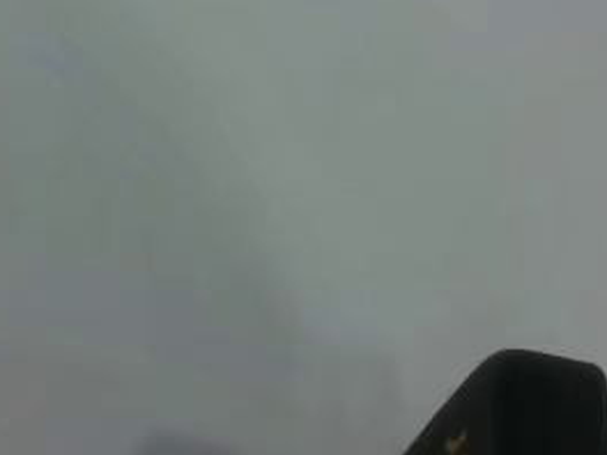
> distance from camera to the spot at (72, 54) (inches)? Leave out the unit.
15.2
> distance from camera to the spot at (601, 143) (inches)? Leave out the unit.
16.8
> distance from camera to the spot at (33, 371) (inches)? Leave out the unit.
13.7
> distance from camera to the spot at (111, 51) (inches)? Leave out the unit.
15.3
> distance from camera to the spot at (113, 219) (inches)? Leave out the unit.
14.5
> distance from camera to the spot at (258, 419) (inches)? Leave out the unit.
14.2
> How far off is the spot at (454, 26) from whoever took this picture (inches)? Leave out the unit.
17.0
> Distance of the spot at (72, 54) relative to the spot at (601, 143) (inches)? Leave out the unit.
6.3
